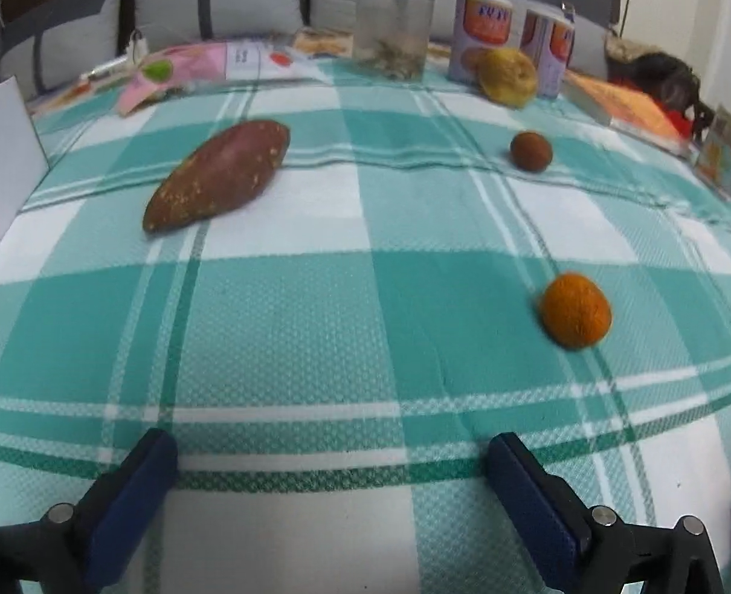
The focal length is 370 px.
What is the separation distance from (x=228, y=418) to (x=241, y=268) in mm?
69

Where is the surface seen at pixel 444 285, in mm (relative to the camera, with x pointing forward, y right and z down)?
(157, 34, -5)

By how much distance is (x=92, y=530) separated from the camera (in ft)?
0.163

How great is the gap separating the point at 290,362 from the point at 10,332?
148 mm

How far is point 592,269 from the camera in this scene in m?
0.177

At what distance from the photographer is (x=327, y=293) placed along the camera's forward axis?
0.148 meters

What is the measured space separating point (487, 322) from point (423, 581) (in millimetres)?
99

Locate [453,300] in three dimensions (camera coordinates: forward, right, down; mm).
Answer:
(151, 36, 1)

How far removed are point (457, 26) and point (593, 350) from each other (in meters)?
0.383

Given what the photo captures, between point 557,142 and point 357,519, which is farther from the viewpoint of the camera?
point 557,142

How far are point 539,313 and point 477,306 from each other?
1.17 inches

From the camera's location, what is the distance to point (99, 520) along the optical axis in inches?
2.09

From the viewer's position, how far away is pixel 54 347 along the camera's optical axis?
11.9 centimetres

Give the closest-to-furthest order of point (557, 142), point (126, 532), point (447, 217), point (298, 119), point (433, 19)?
point (126, 532)
point (447, 217)
point (298, 119)
point (557, 142)
point (433, 19)

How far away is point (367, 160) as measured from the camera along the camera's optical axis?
0.223 metres

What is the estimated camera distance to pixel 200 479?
0.096m

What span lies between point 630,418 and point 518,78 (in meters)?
0.336

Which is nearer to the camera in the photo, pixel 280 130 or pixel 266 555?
pixel 266 555

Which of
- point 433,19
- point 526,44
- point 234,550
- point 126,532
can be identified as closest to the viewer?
point 126,532

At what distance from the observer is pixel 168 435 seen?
9.5 centimetres

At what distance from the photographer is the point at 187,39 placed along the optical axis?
84.7 cm

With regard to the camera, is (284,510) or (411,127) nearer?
(284,510)

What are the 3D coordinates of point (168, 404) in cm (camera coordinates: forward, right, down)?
(11.1, -6.7, 3.6)
